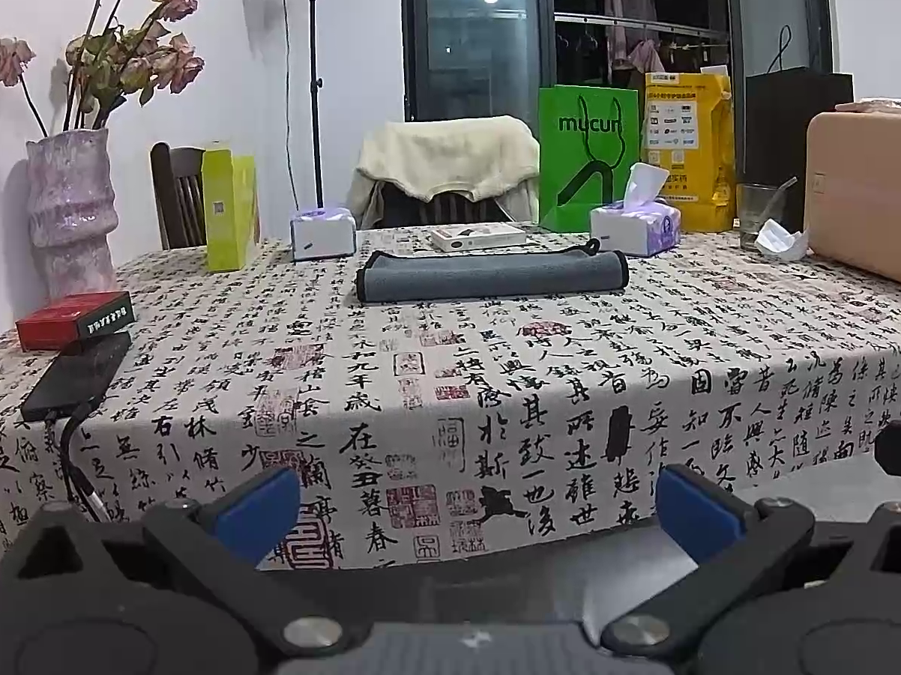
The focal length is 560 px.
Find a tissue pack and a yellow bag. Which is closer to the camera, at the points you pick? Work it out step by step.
Tissue pack: pixel (325, 232), depth ≈ 81.8 cm
Yellow bag: pixel (688, 107), depth ≈ 93.8 cm
Depths: 81.8 < 93.8
Closer: tissue pack
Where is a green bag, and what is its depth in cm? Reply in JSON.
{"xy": [588, 124], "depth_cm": 94.6}
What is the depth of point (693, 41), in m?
3.105
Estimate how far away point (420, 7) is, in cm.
216.6
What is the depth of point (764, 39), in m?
2.403
